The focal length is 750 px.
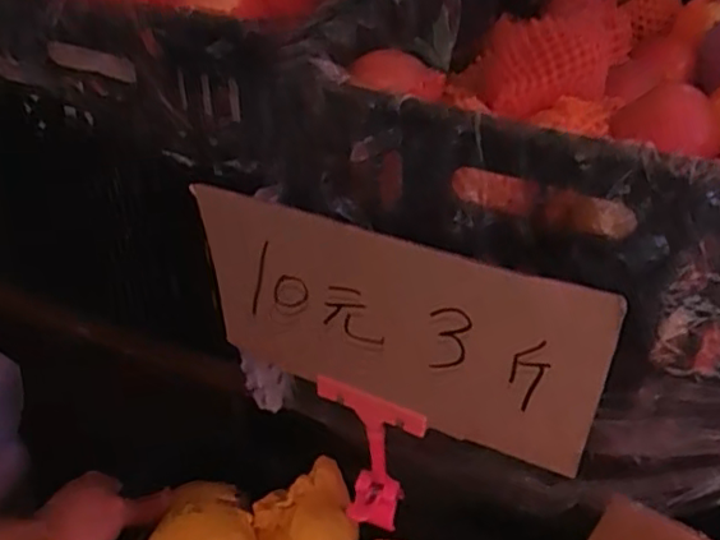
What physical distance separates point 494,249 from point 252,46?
0.192 meters

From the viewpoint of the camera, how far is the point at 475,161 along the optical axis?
0.416m

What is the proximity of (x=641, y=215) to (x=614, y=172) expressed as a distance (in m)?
0.026

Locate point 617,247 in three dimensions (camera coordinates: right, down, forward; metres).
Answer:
(0.134, -0.011, 0.397)

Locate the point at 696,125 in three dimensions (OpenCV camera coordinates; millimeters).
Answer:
(212, -90, 488)

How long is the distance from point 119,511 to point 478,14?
542mm

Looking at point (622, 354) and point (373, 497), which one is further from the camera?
point (373, 497)

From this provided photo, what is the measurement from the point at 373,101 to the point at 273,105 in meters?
0.081

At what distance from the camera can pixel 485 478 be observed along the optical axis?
0.520 m

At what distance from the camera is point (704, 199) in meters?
0.369

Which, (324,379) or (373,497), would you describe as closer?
(324,379)

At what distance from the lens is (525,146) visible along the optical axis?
390mm

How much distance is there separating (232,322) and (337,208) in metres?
0.155

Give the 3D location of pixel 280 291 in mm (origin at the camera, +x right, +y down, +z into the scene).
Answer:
(-54, 16, 501)

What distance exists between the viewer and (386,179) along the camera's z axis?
0.442m

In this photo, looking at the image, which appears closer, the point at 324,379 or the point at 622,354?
the point at 622,354

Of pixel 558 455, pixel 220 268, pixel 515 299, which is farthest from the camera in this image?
pixel 220 268

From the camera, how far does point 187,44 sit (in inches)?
18.59

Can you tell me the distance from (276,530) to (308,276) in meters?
0.244

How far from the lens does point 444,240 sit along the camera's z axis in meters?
0.431

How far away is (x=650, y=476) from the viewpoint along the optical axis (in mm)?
447

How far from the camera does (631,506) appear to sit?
45.8cm

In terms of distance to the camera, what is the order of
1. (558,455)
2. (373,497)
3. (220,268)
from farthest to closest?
(373,497) > (220,268) > (558,455)
